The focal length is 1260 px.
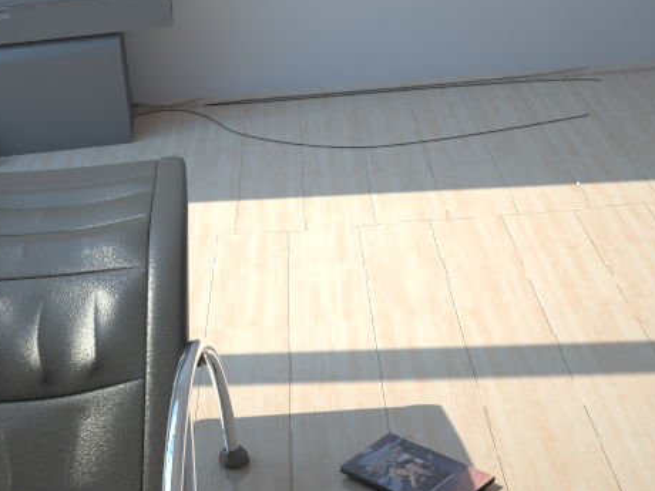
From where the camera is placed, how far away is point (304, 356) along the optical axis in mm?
3636

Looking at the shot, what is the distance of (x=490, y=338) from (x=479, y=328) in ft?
0.23

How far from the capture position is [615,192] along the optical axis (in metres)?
4.60

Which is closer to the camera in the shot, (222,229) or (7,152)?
(222,229)

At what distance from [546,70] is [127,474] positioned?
399 centimetres

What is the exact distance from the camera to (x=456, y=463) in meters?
3.06

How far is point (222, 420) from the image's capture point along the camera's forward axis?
120 inches

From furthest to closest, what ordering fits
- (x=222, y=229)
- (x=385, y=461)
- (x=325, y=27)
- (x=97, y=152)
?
(x=325, y=27)
(x=97, y=152)
(x=222, y=229)
(x=385, y=461)

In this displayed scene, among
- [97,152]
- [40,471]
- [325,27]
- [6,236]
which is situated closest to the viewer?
[40,471]

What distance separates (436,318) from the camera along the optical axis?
3.80 m

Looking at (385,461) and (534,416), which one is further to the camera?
(534,416)

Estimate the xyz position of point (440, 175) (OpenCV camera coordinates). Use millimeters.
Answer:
(431, -269, 4872)

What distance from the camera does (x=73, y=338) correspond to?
101 inches

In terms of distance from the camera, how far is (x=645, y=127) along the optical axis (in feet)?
17.1

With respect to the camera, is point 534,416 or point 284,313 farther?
point 284,313

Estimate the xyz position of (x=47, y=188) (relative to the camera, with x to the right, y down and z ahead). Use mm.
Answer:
(-694, -140, 3094)

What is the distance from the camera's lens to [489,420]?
3.27m

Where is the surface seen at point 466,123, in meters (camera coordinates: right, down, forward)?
(0.59, -0.53, 5.43)

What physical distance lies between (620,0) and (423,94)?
990 mm

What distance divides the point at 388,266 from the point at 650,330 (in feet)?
2.90

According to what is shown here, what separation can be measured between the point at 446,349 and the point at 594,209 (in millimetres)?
1112

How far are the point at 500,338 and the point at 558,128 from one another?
184cm

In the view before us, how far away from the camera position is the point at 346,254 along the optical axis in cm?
427
